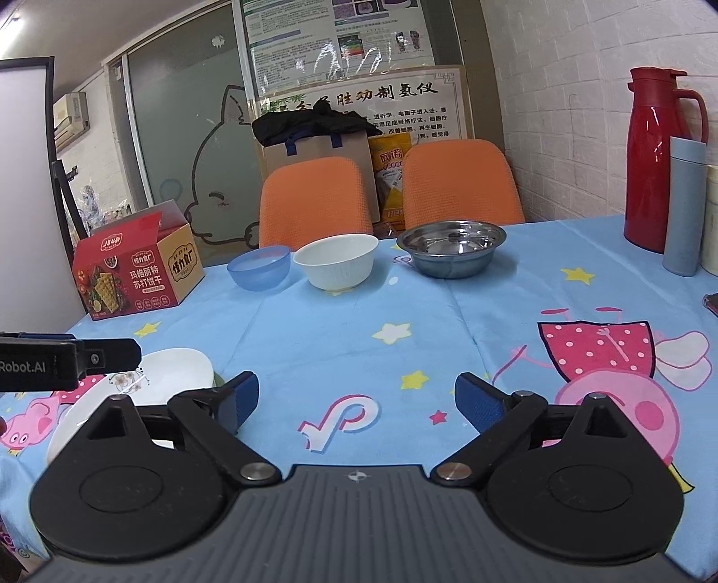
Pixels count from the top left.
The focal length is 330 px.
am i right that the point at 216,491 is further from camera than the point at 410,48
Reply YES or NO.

NO

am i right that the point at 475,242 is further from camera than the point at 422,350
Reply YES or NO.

YES

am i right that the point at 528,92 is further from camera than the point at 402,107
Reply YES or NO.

NO

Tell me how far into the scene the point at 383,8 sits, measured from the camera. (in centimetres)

It's roughly 102.2 centimeters from the lens.

